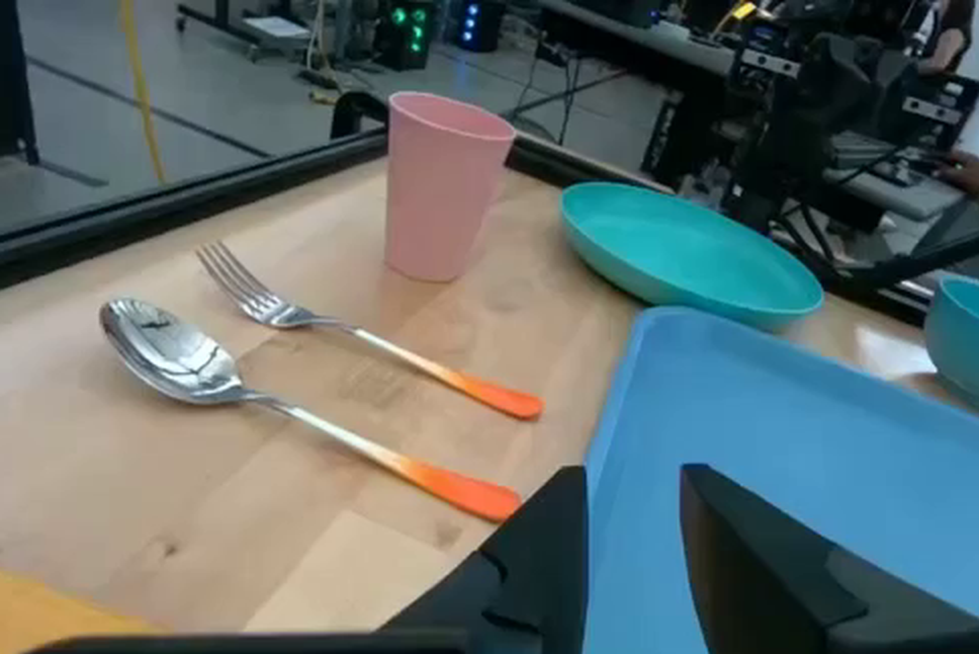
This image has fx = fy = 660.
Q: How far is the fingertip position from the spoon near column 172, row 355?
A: ~25.7 cm
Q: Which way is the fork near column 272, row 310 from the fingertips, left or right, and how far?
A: 17.6 cm to the left
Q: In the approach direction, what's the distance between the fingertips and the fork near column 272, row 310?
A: ~25.5 cm
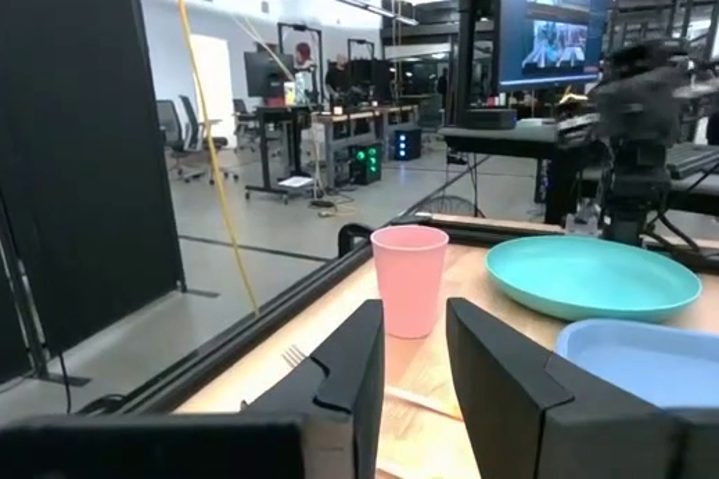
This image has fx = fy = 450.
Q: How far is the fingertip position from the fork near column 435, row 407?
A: ~30.0 cm
